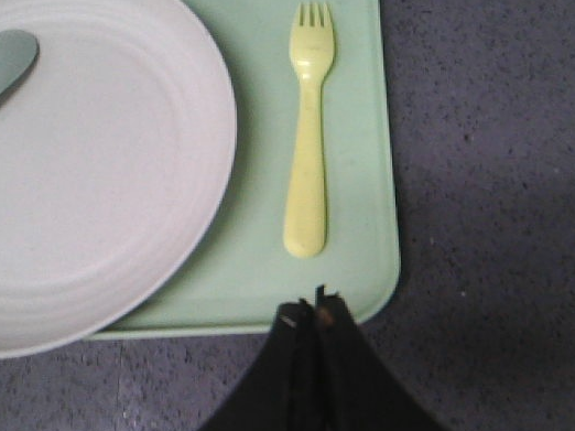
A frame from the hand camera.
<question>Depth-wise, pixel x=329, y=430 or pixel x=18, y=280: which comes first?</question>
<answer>Pixel x=329, y=430.</answer>
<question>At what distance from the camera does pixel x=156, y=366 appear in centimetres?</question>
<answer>27.9 cm.</answer>
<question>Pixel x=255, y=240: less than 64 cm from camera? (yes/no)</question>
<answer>Yes.</answer>
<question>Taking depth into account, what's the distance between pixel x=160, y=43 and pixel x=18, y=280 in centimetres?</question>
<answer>15.2 cm.</answer>
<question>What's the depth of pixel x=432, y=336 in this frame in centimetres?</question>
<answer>27.3 cm.</answer>
